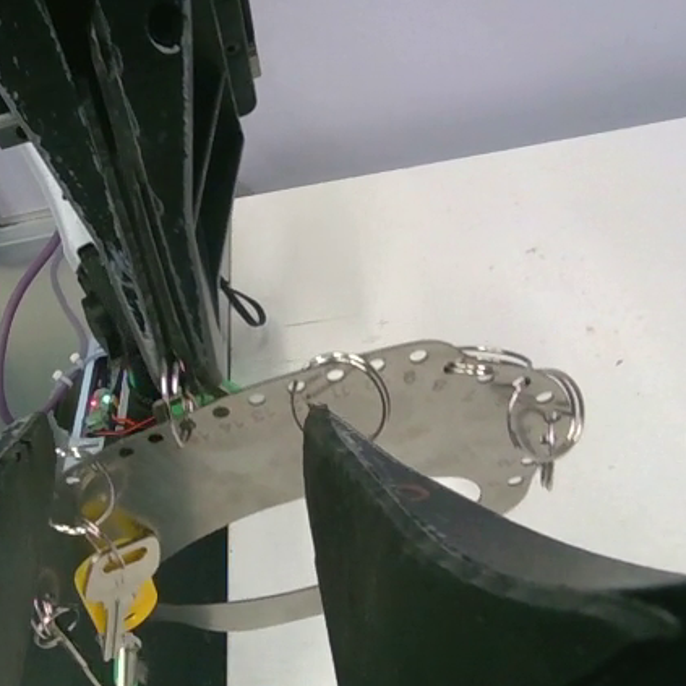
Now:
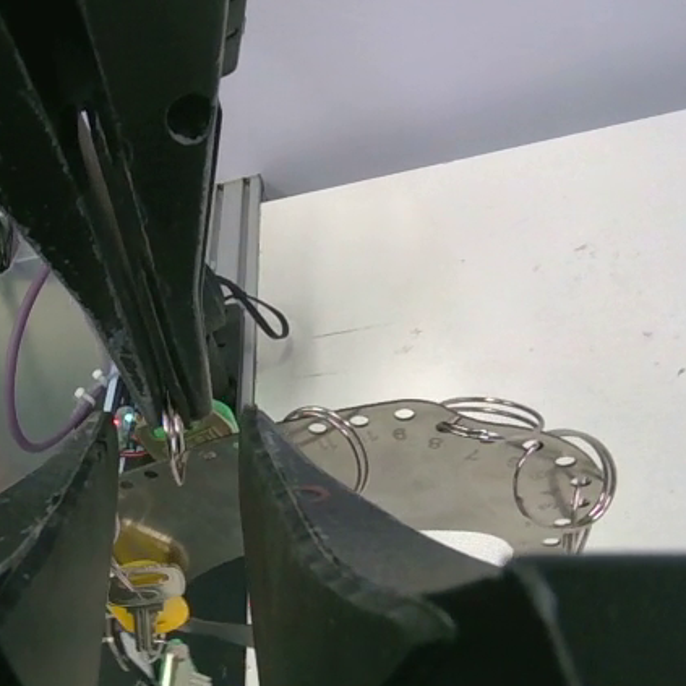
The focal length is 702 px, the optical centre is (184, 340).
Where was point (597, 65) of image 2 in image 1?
[546, 84]
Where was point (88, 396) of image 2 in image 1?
[66, 378]
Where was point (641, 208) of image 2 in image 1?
[584, 216]
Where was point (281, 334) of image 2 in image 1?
[259, 322]
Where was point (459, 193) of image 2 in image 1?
[420, 197]
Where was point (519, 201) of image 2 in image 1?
[475, 206]
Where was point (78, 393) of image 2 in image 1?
[56, 375]
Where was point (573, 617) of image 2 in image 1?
on the gripper
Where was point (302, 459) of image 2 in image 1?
on the gripper
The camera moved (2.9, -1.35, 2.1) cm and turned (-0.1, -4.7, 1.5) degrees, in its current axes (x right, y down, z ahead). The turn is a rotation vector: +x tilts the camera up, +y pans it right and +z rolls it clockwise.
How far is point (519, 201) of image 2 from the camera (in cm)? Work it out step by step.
Same point in image 1: (475, 206)
Lens distortion: small
Corrected for the turn = (475, 206) rotated by (0.1, 4.7, -1.5) degrees = (541, 191)
Shift in x = 541 - 519 = 22 px
Pixels from centre = 541 - 184 = 357 px
Depth = (focal length × move right - pixels from centre × move ahead) / shift = (702 × 2.9 - 357 × 2.1) / 22 = (2035.8 - 749.7) / 22 = 1286.1 / 22 = 58.5 cm
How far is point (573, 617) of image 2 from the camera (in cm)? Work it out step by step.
Same point in image 1: it moves with the camera, so can't triangulate
Depth ≈ 3.1 cm
